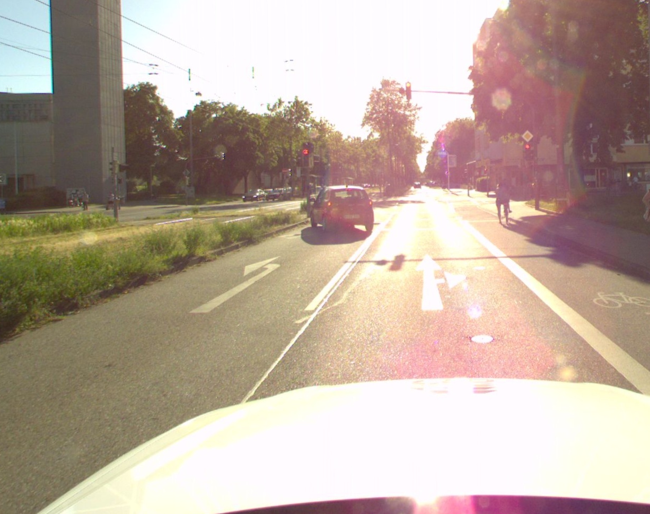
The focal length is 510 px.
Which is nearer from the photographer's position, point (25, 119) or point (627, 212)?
point (627, 212)

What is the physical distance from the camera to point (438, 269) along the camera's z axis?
906cm

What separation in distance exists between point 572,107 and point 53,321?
85.0 ft

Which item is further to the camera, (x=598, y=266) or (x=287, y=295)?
(x=598, y=266)

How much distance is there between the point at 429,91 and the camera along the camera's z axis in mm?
22900

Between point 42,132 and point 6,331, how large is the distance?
8210 centimetres

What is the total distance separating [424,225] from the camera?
18.2 m

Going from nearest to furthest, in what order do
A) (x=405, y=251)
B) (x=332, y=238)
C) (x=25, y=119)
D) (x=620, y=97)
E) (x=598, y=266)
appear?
1. (x=598, y=266)
2. (x=405, y=251)
3. (x=332, y=238)
4. (x=620, y=97)
5. (x=25, y=119)

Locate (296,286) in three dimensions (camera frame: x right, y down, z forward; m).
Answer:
(-0.33, 0.42, 8.26)

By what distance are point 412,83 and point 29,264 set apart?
1901 centimetres

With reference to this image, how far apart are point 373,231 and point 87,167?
55.4 m

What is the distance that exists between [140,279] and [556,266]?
6936 millimetres

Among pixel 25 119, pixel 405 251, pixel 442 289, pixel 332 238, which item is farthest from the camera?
pixel 25 119

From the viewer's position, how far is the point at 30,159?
7989 centimetres

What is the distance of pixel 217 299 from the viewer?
25.1 feet

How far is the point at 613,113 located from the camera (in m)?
20.9

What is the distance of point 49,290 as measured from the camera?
7.01 meters

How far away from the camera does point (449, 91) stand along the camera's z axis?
74.3ft

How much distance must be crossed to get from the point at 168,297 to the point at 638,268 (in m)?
7.18

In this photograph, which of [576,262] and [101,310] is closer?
[101,310]

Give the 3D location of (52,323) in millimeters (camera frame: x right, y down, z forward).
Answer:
(-2956, 686, 6927)

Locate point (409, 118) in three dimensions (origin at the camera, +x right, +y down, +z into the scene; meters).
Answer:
(10.55, -16.78, 61.50)

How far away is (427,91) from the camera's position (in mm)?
22898
